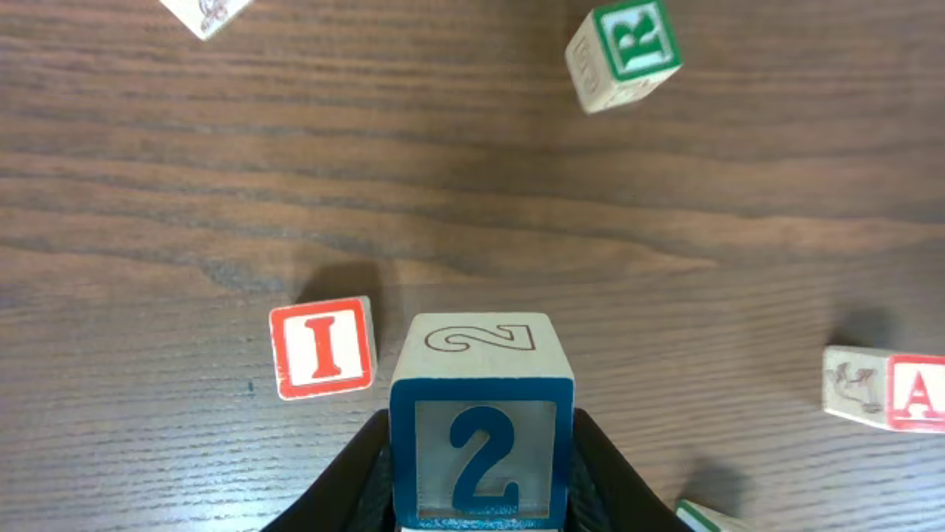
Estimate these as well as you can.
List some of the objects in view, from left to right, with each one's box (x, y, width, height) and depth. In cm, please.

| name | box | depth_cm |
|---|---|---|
| red letter block | [270, 297, 107, 103] | 15.5 |
| white block | [566, 0, 116, 114] | 17.6 |
| white block | [822, 346, 123, 86] | 18.8 |

